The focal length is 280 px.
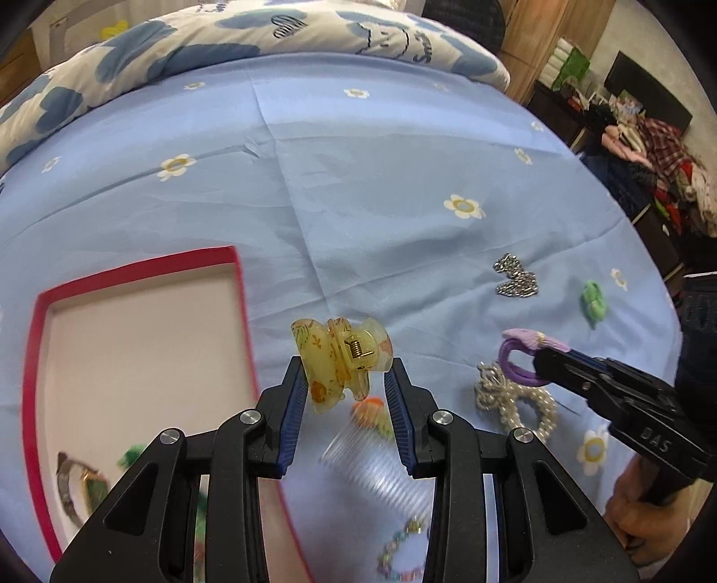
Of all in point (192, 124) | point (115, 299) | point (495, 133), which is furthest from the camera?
point (495, 133)

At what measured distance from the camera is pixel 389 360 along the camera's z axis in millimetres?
117

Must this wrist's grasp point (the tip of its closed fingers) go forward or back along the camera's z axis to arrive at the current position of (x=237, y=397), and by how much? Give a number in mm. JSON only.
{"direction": "forward", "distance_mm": 25}

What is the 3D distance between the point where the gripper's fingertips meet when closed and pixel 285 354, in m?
0.061

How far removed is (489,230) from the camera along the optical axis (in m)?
0.272

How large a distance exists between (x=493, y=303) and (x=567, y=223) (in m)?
0.274

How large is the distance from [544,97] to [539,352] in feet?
6.951

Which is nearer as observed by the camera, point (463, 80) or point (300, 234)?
point (300, 234)

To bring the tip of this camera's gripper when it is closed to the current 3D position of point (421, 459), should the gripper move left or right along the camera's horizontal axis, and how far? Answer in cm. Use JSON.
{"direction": "right", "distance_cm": 2.1}

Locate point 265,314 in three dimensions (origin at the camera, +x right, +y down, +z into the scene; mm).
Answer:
(-57, 13, 189)

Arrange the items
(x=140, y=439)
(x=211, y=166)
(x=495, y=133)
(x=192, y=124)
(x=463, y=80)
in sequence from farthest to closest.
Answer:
(x=463, y=80) > (x=495, y=133) > (x=192, y=124) > (x=211, y=166) > (x=140, y=439)

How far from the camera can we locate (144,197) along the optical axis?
222mm

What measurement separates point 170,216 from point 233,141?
13.3 centimetres

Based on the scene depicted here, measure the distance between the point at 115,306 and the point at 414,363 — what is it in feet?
0.779

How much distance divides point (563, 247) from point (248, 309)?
0.392 m

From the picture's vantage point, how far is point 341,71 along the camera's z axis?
46.1 cm

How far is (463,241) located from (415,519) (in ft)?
0.797

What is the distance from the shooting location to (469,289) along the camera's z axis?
22.8 centimetres

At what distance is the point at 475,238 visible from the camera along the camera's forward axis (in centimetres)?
26.1

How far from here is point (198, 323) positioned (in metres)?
0.174

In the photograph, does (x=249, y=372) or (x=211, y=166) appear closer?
(x=249, y=372)

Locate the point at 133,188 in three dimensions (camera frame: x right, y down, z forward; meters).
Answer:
(-0.238, -0.119, 0.225)

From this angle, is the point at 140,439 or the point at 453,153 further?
the point at 453,153

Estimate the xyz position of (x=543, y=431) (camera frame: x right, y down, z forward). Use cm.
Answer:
(15.7, 10.8, 15.8)

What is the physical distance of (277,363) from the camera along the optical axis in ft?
0.567

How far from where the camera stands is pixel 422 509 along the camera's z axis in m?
0.133

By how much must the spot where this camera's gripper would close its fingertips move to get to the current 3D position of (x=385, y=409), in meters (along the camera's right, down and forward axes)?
(0.025, 0.036, 0.031)
